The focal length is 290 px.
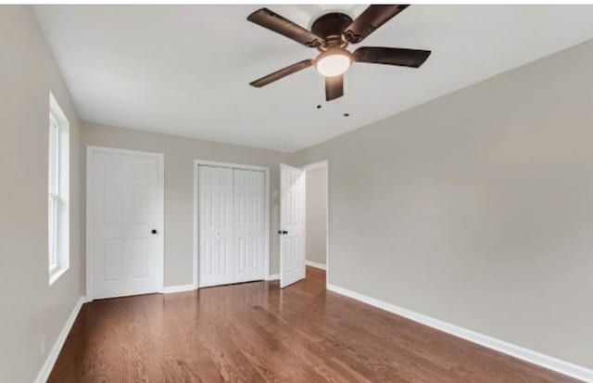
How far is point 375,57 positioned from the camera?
6.42ft

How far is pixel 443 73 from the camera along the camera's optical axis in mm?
2756

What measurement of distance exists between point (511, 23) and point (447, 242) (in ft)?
6.81

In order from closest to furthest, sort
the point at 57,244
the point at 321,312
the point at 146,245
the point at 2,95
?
the point at 2,95, the point at 57,244, the point at 321,312, the point at 146,245

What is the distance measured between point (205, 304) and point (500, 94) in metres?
4.21

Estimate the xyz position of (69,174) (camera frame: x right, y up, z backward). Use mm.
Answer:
(-2432, 178, -3137)

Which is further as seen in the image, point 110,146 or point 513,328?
point 110,146

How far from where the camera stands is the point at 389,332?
3.13m

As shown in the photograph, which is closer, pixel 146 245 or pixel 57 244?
pixel 57 244

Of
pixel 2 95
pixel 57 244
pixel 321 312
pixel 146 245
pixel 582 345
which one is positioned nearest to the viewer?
pixel 2 95

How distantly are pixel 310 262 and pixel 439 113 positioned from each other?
15.0 feet

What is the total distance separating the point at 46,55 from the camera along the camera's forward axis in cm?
222

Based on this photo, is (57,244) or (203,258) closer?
(57,244)

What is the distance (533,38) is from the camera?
7.31 ft

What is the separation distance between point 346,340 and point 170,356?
5.35 feet

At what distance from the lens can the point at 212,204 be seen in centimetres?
505

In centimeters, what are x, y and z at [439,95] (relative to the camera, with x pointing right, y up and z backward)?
(160, 107, -328)

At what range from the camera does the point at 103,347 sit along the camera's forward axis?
8.96 ft

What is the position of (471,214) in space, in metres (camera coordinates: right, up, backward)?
(1.79, -0.24, -3.00)

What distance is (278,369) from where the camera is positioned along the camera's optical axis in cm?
238

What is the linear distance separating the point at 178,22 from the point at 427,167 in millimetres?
2888

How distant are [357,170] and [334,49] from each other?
2688 mm

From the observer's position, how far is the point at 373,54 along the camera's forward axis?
1925mm
